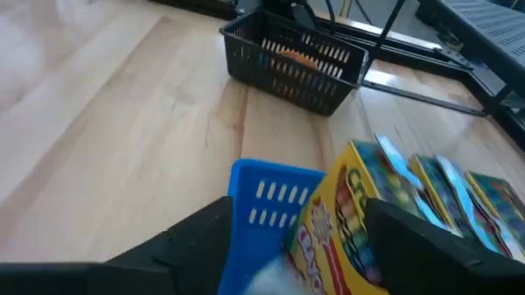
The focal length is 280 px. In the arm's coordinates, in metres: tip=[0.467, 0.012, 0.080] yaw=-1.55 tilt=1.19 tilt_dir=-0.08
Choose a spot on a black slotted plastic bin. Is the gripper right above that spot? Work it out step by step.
Black slotted plastic bin: pixel (293, 63)
Going straight down, the gripper lands at: (260, 293)
Gap right in the image ~ 0.014 m
Gap up in the image ~ 0.209 m
Image right, in the arm's axes = (cos(yaw), sin(yaw)) = (cos(-1.55), sin(-1.55)) = (0.021, -1.000)
Image up, in the arm's axes = (-sin(yaw), cos(yaw)) = (1.000, 0.021)
Move = gap right * image right + gap up * image up = 0.014 * (0.021, -1.000) + 0.209 * (1.000, 0.021) = (0.209, -0.010) m
New position = tip + move = (0.467, 0.012) + (0.209, -0.010) = (0.676, 0.002) m
Distance to move = sqrt(0.209**2 + (-0.010)**2) = 0.209 m
Lined up (within 0.02 m)? 0.209 >= 0.02, so no
